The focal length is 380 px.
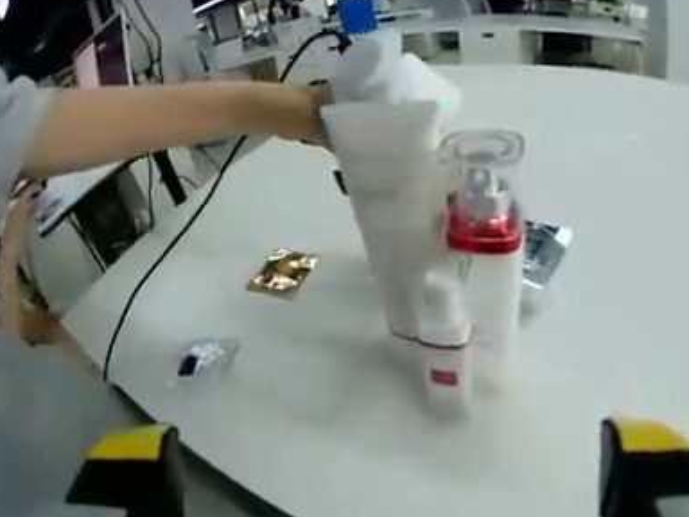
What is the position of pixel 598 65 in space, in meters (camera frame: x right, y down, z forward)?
(1.960, -1.559, 2.192)

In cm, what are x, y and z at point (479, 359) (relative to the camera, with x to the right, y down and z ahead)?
(8.1, 6.2, 21.3)

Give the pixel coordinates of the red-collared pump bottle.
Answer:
(483, 254)

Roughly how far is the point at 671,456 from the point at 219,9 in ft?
19.132

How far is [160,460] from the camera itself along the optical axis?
0.079 meters

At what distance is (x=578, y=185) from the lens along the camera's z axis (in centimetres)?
38.4

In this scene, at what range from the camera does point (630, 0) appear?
3.009 meters

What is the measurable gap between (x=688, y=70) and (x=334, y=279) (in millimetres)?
2770

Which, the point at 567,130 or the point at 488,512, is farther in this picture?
the point at 567,130

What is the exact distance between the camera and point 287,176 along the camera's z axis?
0.594 meters

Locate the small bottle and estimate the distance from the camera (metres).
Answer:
(440, 343), 0.177 metres

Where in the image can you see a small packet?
(205, 356)

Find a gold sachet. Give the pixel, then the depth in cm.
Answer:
(280,270), 40.0 cm

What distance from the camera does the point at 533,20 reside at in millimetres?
2104

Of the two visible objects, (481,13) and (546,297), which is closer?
(546,297)

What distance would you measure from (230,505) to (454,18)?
11.271 feet

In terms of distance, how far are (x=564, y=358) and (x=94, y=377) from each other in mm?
459

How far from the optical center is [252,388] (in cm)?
28.7

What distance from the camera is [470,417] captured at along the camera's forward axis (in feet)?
0.723

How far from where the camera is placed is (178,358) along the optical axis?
33.5cm

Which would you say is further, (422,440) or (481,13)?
(481,13)
